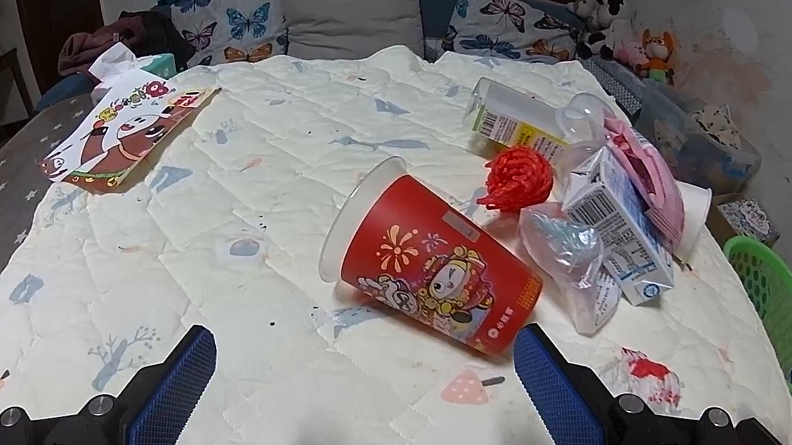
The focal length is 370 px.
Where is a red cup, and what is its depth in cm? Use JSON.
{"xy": [432, 275], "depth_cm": 18.8}
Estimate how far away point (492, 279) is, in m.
0.183
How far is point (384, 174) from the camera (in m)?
0.205
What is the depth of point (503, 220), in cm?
29.8
